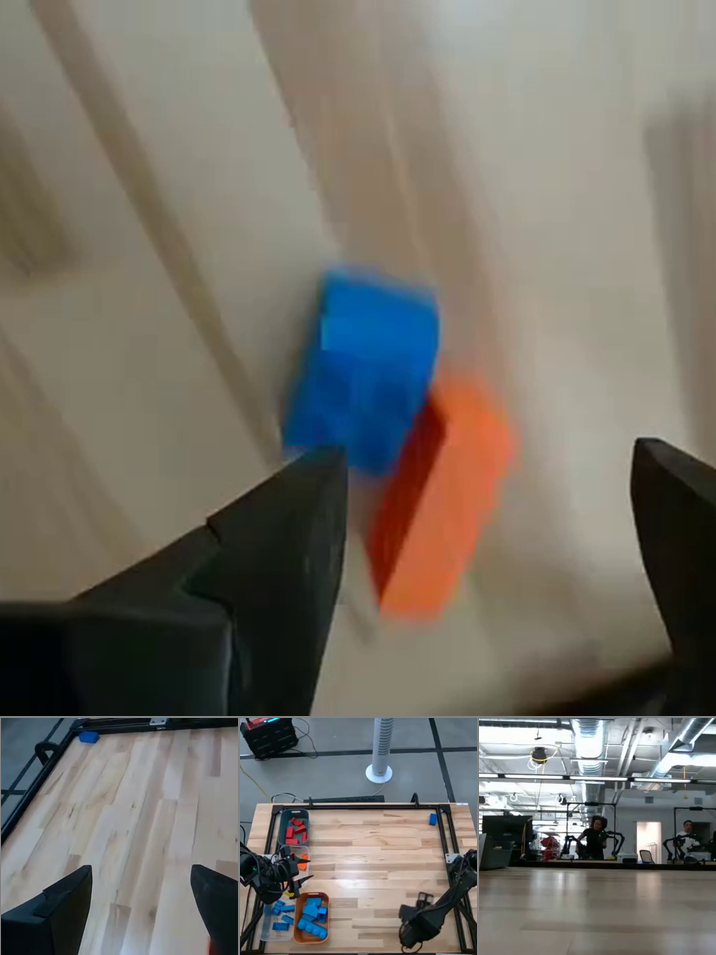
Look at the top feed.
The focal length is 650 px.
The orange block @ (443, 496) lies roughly 3 inches from the fingertips.
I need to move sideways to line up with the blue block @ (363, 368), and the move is 1 inch to the left.
